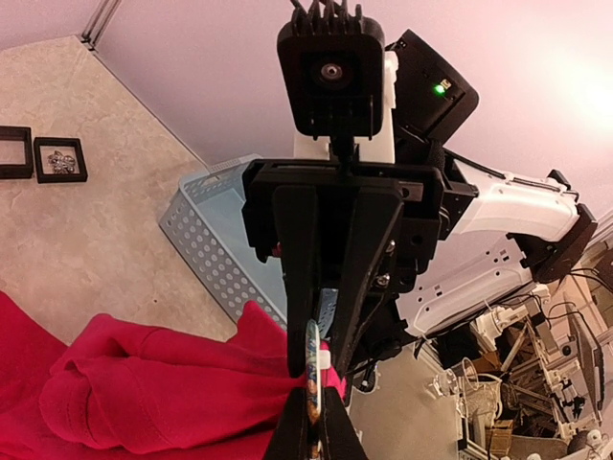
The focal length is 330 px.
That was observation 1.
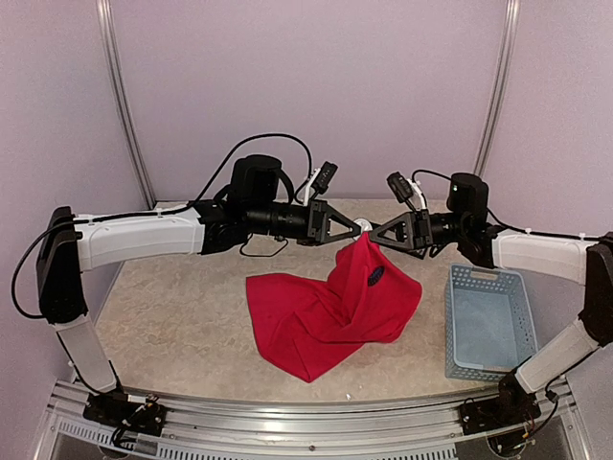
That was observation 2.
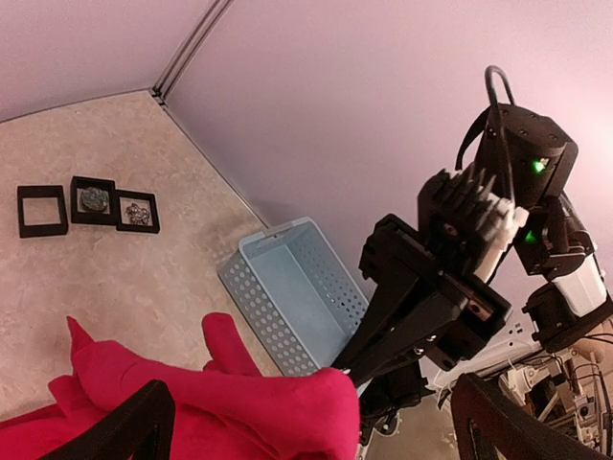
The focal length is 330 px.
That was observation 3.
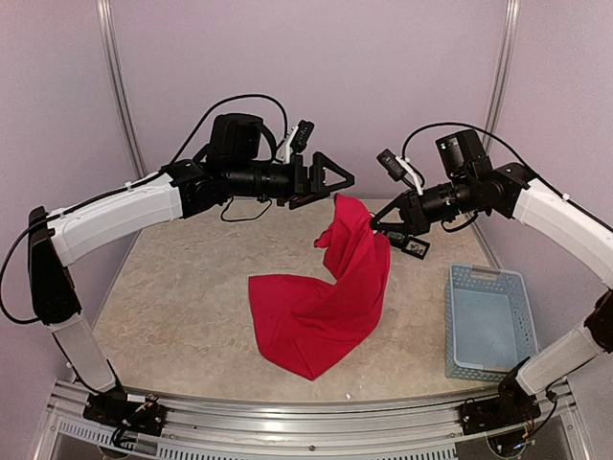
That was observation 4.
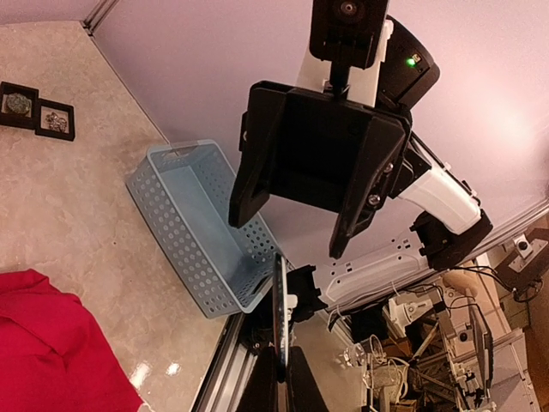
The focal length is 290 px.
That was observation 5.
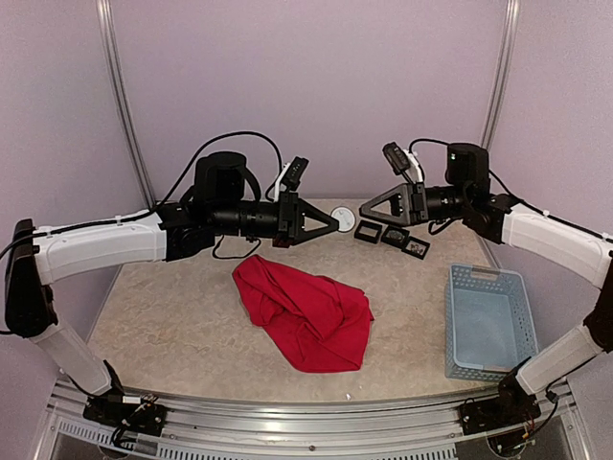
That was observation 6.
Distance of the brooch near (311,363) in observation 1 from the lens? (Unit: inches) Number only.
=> 3.3
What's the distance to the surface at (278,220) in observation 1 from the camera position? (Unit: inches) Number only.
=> 5.4
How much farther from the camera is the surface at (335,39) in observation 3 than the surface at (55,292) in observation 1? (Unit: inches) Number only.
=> 10.4
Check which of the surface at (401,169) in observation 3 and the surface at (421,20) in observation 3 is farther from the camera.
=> surface at (401,169) in observation 3
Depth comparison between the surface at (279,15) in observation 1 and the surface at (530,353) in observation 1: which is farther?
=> surface at (530,353) in observation 1
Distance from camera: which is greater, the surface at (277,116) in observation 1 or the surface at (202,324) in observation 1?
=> surface at (277,116) in observation 1
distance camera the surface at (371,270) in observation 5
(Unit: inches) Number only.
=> 19.2
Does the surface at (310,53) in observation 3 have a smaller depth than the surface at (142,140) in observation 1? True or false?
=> false
